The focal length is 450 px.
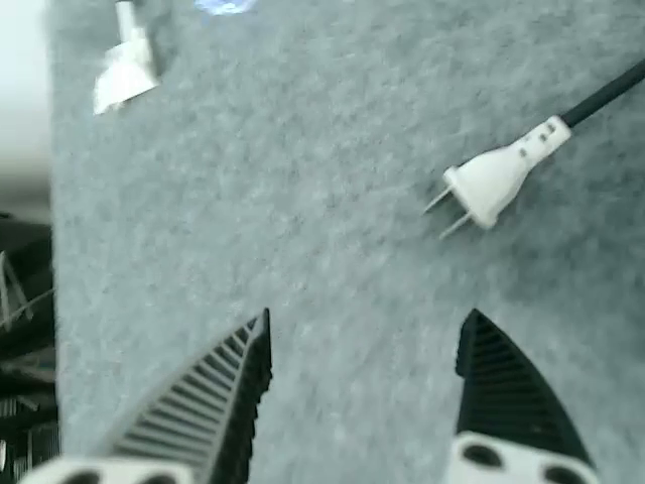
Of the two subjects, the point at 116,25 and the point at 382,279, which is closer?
the point at 382,279

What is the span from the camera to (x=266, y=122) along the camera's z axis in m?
0.230

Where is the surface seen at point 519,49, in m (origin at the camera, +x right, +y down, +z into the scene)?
(0.073, -0.071, 0.168)

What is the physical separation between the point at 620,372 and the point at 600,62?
0.102 metres

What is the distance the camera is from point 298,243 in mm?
215

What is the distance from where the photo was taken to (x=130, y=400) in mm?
282

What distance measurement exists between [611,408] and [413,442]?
0.231ft

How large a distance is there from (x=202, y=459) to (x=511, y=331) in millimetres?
123

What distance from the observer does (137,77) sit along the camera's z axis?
0.295m

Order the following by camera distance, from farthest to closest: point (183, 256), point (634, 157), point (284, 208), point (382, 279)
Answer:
point (183, 256) → point (284, 208) → point (382, 279) → point (634, 157)

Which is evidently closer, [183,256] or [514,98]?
[514,98]

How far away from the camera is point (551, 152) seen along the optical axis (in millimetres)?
159

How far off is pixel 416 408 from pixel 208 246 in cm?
13.7

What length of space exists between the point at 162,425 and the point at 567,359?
0.429ft

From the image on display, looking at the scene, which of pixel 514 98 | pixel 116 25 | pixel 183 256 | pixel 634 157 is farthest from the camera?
pixel 116 25

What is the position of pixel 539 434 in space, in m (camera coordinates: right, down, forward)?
(0.040, 0.034, 0.082)

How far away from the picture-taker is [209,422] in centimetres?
8.6

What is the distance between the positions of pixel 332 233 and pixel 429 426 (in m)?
0.089

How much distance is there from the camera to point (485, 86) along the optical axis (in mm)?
173

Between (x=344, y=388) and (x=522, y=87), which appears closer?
(x=522, y=87)

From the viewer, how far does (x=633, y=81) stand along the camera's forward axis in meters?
0.147

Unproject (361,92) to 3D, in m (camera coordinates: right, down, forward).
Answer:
(0.018, -0.068, 0.202)

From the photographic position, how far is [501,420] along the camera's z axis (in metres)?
0.086
